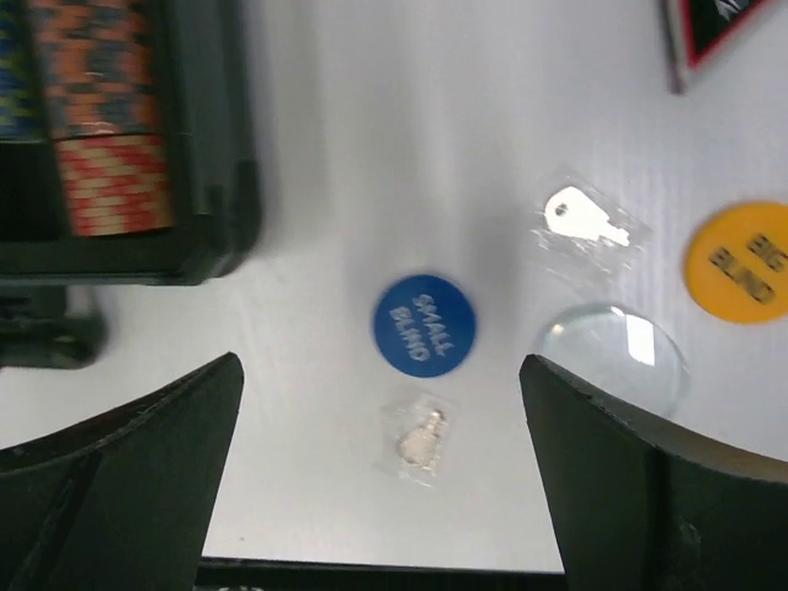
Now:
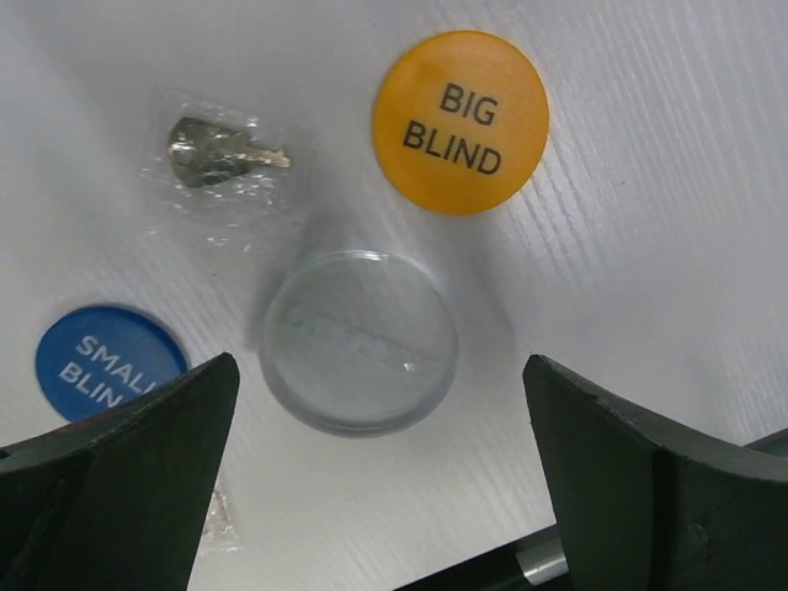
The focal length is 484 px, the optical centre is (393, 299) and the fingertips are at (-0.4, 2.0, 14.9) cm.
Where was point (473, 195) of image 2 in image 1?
[740, 309]
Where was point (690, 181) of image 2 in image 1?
out of view
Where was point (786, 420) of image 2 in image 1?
out of view
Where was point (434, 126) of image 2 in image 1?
[735, 256]
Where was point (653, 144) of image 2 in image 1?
out of view
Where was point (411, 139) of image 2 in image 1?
[716, 259]
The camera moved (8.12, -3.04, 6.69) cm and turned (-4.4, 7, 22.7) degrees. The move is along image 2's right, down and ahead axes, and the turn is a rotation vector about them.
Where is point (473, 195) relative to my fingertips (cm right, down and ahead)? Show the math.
Match in image 1: (740, 309)
Lens distortion: small
Corrected for the turn = (740, 309) rotated by (4.4, -7, -22.7) degrees = (634, 158)
Parallax in x = 634 − 473 = 161 px
Pixels from centre = 634 − 393 = 241 px
Depth = (focal length × move right − pixels from centre × move ahead) / parallax = (484 × 8.12 − 241 × 6.69) / 161 = (3930.08 − 1612.29) / 161 = 2317.79 / 161 = 14.4 cm
Right of the camera = (x − centre x) × depth / focal length = (473 − 393) × 14.4 / 484 = 2.4 cm
Down from the camera = (y − centre y) × depth / focal length = (195 − 299) × 14.4 / 484 = -3.1 cm
Offset = (right, down, depth) − fingertips = (2.4, -3.1, 14.4) − (-0.4, 2.0, 14.9) = (2.8, -5.1, -0.5) cm
Would the fingertips close on that exact spot? no
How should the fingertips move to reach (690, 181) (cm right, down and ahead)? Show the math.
Match in image 1: out of view, so can't triangulate
Estimated depth ≈ 14.0 cm
Right of the camera = (x − centre x) × depth / focal length = (690 − 393) × 14.0 / 484 = 8.6 cm
Down from the camera = (y − centre y) × depth / focal length = (181 − 299) × 14.0 / 484 = -3.4 cm
Offset = (right, down, depth) − fingertips = (8.6, -3.4, 14.0) − (-0.4, 2.0, 14.9) = (9.0, -5.4, -0.9) cm
Would the fingertips close on that exact spot? no
